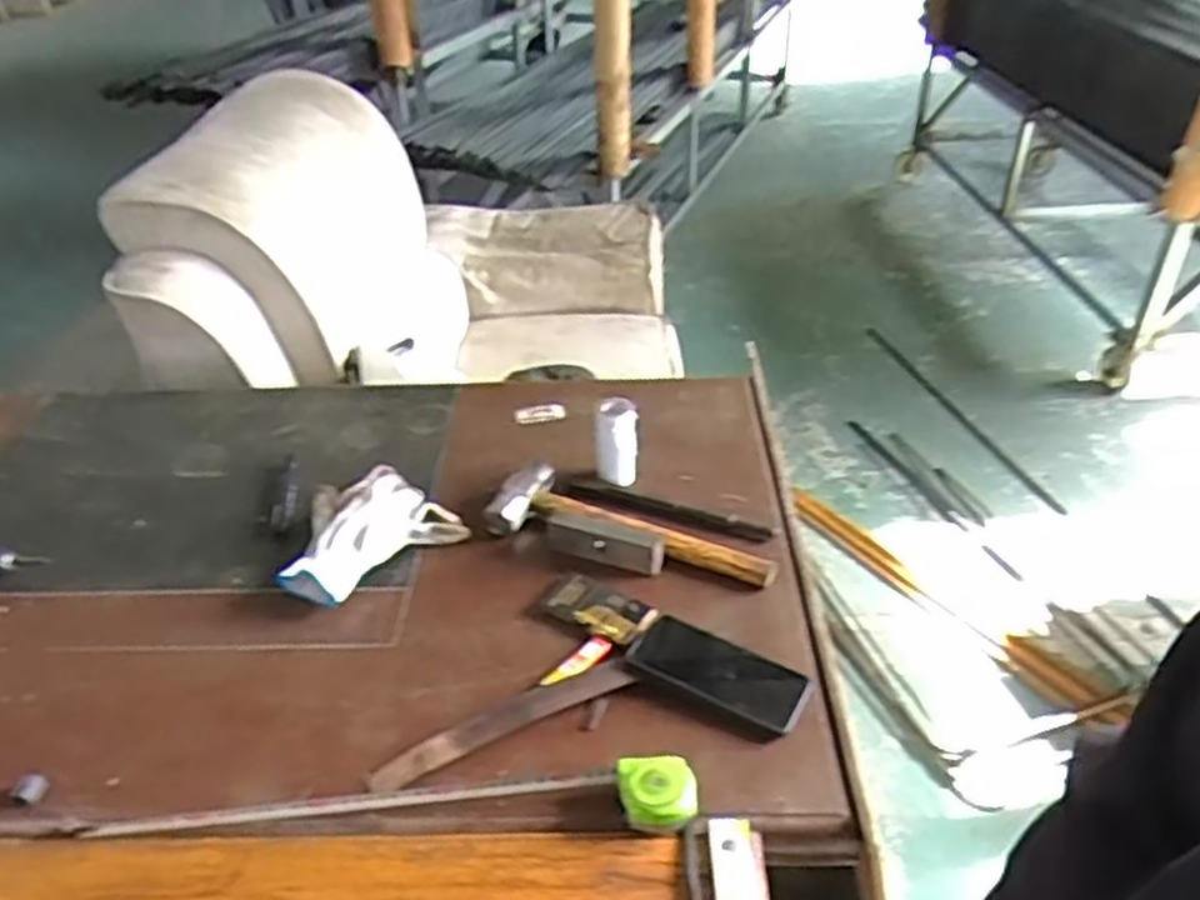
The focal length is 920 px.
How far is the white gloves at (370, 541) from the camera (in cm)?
99.5
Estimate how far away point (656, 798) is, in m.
0.712
